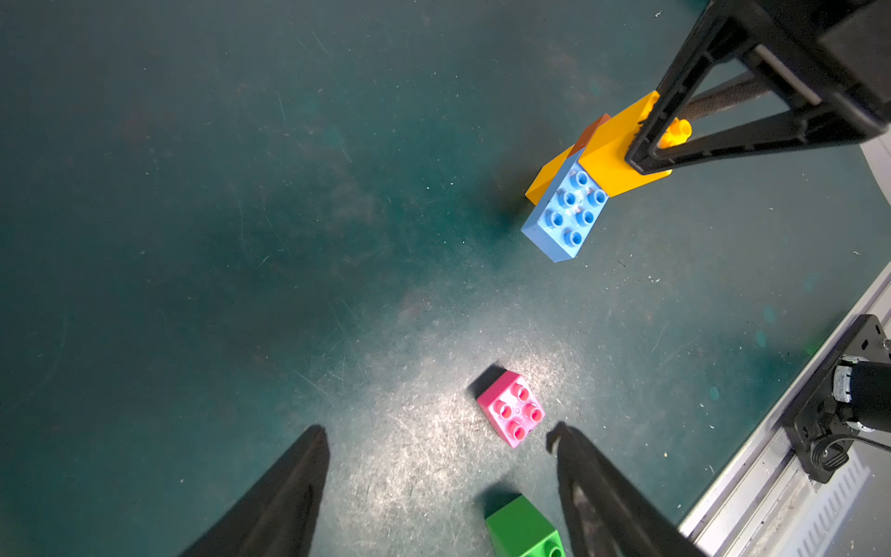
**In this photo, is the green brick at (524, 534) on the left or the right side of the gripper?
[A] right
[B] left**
[A] right

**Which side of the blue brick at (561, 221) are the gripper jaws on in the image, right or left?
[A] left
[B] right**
[A] left

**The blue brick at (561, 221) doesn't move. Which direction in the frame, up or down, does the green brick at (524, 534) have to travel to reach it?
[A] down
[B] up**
[B] up

